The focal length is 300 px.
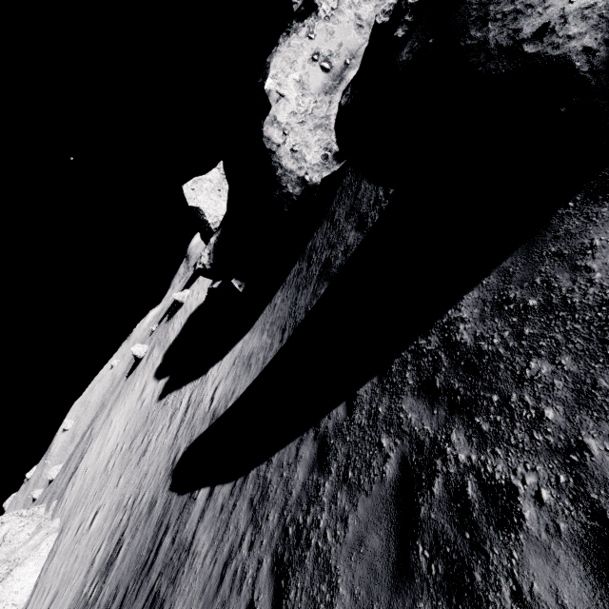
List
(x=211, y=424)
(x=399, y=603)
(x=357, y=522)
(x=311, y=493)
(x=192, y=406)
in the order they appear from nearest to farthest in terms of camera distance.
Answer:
1. (x=399, y=603)
2. (x=357, y=522)
3. (x=311, y=493)
4. (x=211, y=424)
5. (x=192, y=406)

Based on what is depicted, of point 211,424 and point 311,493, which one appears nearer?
point 311,493

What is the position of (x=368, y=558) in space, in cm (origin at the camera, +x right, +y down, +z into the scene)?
(76, 301, 361)

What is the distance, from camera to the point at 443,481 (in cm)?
326

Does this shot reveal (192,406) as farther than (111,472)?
No

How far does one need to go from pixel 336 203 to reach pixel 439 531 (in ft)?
45.3

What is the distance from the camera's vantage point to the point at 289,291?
15484mm

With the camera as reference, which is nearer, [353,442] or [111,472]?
[353,442]

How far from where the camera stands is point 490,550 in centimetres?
255

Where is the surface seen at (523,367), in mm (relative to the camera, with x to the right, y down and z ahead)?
(2216, 639, 3076)

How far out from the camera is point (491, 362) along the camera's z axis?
11.3 ft

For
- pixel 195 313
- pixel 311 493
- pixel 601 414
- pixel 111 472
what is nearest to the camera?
pixel 601 414

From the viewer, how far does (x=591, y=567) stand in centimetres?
200

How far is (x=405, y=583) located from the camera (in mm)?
3043

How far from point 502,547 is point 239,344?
18.3 m

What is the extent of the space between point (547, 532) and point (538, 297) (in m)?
2.17

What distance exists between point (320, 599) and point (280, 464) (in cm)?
328

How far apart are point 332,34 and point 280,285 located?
12.0 meters

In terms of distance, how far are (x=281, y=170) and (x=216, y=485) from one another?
13.2 metres

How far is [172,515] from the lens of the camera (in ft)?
41.4

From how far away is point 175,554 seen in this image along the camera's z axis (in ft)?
33.2

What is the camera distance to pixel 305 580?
14.5ft

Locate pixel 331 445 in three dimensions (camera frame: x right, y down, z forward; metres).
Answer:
(0.50, 2.62, 5.65)
